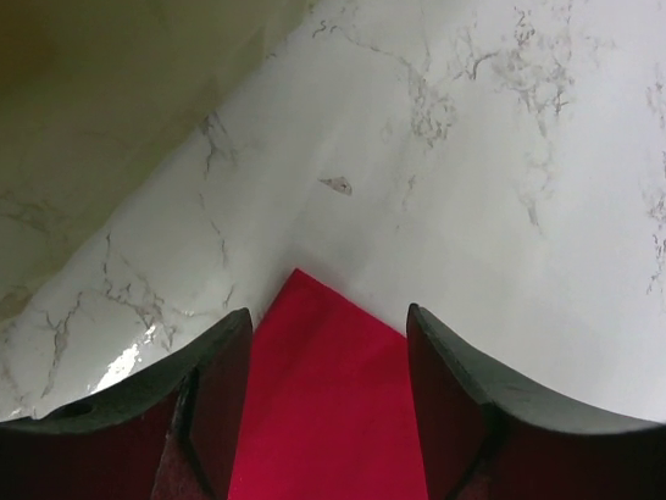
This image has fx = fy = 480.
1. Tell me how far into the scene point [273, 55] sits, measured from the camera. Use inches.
6.7
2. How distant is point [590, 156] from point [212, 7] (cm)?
15.1
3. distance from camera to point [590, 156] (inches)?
7.4
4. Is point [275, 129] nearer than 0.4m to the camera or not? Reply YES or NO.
YES
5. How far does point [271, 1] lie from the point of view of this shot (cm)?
16.9
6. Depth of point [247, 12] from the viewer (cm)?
16.7
